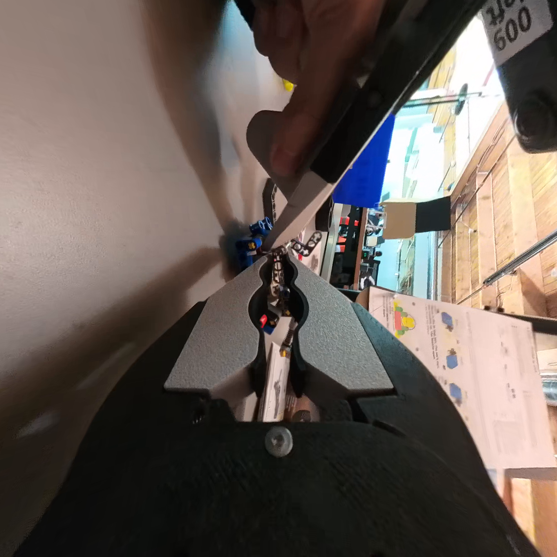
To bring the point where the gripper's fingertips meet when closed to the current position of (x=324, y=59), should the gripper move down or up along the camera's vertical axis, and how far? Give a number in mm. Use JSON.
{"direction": "up", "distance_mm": 76}

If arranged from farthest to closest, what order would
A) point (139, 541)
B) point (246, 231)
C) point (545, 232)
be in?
point (545, 232), point (246, 231), point (139, 541)

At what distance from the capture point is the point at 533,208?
4090 mm

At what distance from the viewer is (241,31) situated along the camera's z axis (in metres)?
0.14

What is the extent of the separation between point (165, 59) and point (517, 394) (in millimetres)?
718

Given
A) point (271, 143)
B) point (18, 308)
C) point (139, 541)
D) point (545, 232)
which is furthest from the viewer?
point (545, 232)

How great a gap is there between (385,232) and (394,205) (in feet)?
0.89

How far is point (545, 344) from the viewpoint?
2.71 meters

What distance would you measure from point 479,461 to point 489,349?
58.3 cm

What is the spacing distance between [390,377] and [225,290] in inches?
2.71

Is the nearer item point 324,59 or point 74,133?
point 74,133

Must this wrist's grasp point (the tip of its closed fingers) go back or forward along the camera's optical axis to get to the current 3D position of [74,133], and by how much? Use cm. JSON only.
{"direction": "back", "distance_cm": 8.2}

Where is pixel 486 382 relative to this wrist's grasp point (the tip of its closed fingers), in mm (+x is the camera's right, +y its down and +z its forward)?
(400, 215, 298)

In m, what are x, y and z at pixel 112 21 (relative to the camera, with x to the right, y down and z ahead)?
(-0.054, -0.084, 0.077)

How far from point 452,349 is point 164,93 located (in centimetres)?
56.6

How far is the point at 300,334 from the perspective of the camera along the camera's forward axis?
0.08m

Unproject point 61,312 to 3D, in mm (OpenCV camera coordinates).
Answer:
(-68, 10, 73)

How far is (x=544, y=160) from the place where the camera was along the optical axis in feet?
12.89

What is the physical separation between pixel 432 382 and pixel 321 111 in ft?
0.38

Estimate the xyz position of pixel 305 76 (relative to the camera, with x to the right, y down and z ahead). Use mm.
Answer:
(12, -89, 103)

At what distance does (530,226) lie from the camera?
13.158ft

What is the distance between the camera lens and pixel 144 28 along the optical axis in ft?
0.28

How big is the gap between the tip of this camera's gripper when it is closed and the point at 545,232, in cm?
564.5

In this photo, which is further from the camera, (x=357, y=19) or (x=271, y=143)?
(x=271, y=143)

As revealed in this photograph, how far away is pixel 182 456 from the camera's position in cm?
4.7

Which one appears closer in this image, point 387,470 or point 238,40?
point 387,470

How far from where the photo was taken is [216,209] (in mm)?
141
